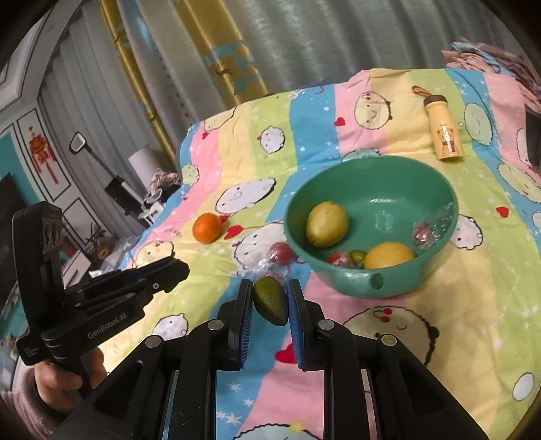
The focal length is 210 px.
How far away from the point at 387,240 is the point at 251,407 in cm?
25.6

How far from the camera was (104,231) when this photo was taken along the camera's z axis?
1936 mm

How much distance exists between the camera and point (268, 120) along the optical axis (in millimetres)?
516

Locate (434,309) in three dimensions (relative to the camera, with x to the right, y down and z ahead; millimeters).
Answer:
(168, 79, 151)

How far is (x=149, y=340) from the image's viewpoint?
0.064 meters

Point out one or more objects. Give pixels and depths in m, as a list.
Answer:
- dark green avocado (271, 301): 0.103 m
- bowl (355, 288): 0.147 m
- orange-yellow fruit (389, 256): 0.176 m
- yellow-green fruit (326, 223): 0.258 m

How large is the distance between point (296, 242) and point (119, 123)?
1.585 meters

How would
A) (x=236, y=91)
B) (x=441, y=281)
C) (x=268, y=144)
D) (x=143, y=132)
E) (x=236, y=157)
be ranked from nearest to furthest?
(x=441, y=281) → (x=268, y=144) → (x=236, y=157) → (x=236, y=91) → (x=143, y=132)

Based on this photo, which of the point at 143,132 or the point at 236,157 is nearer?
the point at 236,157

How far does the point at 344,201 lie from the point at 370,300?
0.533 feet

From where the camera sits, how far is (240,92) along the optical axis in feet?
2.716

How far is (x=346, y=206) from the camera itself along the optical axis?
30.9 centimetres

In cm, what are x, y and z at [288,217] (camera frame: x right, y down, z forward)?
(2.4, -1.6, 25.1)

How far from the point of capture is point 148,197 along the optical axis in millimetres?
795

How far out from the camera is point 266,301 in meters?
0.103

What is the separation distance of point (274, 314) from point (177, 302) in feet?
0.899

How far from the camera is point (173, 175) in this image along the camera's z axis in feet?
2.915

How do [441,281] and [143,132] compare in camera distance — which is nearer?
[441,281]
